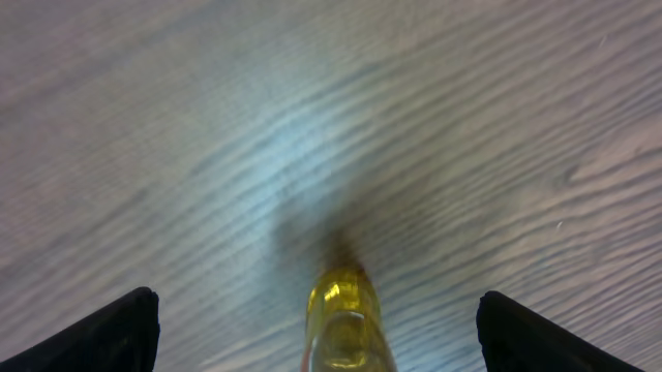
**Question:** If I'm looking through this camera, how far away is the surface at (434, 74)? Reply in plain English.
**Answer:** 20.7 centimeters, roughly.

**Question:** distance from camera to the surface at (218, 203)? Reply in plain English.
**Answer:** Somewhere near 21.3 centimeters.

**Question:** distance from camera to the surface at (171, 149)? Reply in plain English.
**Answer:** It's roughly 21.2 centimeters from the lens.

**Question:** what is distance of the surface at (229, 159) to the camera
Reply in plain English.
**Answer:** About 21.1 centimeters from the camera.

**Question:** is the surface at (268, 160) further away than 9.5 centimeters from cam
Reply YES or NO.
**Answer:** YES

**Question:** Less than 45 centimeters between the lens and the surface at (48, 99)? Reply YES or NO.
**Answer:** YES

